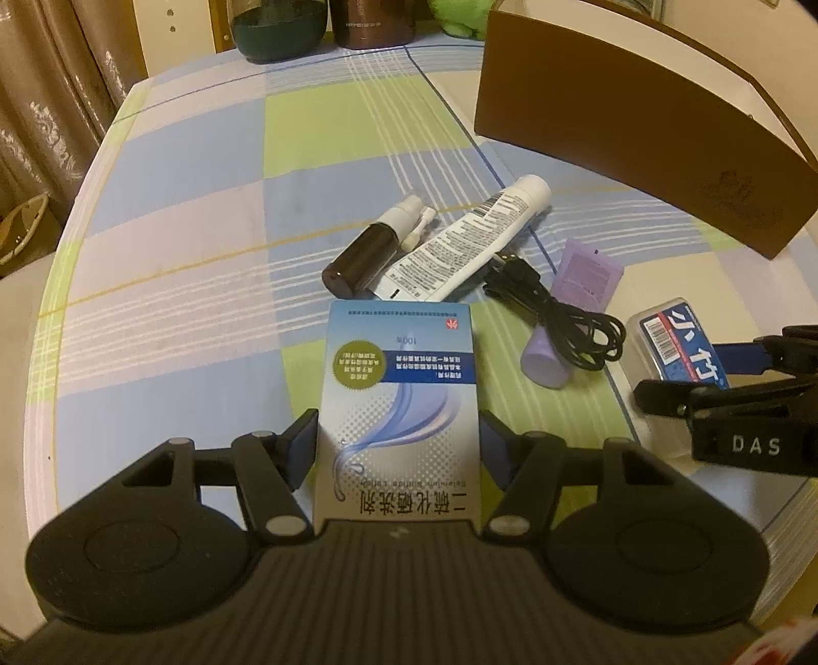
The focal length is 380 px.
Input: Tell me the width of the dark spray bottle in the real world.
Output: 23 mm
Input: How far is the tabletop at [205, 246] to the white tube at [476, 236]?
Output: 180 mm
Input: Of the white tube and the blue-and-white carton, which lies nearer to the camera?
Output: the blue-and-white carton
